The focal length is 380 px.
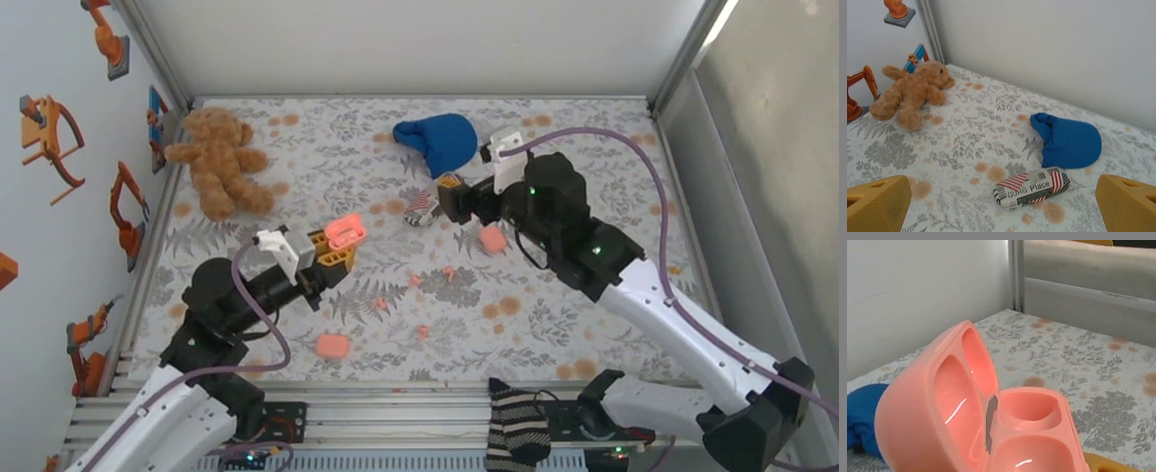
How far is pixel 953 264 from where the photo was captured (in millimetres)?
862

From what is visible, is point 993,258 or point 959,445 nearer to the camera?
point 959,445

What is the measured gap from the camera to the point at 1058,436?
7.4 cm

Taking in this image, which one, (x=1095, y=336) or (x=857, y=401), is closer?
(x=857, y=401)

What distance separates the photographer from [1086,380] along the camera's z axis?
66.6cm

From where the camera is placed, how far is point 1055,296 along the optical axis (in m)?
1.006

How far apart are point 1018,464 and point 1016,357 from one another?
0.683m

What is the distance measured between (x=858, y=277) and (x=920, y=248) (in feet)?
0.487

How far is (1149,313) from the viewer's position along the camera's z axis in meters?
0.858

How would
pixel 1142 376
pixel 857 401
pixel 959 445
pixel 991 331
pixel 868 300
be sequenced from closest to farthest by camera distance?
pixel 959 445 < pixel 857 401 < pixel 1142 376 < pixel 868 300 < pixel 991 331

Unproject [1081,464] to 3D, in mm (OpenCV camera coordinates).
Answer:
(15, 20, 69)

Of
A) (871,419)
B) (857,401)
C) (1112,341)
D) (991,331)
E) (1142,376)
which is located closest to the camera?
(871,419)

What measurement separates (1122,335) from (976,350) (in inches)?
34.80

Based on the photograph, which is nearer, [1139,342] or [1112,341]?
[1112,341]

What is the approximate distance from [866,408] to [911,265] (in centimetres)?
35.0

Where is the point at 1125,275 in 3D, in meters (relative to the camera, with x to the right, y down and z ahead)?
(0.293, -0.191, 0.862)

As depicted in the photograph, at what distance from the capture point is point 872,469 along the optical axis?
50.0 cm

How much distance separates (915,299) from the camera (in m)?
0.809

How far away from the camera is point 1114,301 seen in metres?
0.899

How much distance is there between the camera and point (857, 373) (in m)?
0.751

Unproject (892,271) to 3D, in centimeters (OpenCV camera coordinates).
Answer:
(-21.6, -16.7, 74.7)

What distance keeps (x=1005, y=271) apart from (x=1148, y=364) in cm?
47.0

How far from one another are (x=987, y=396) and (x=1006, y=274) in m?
0.941
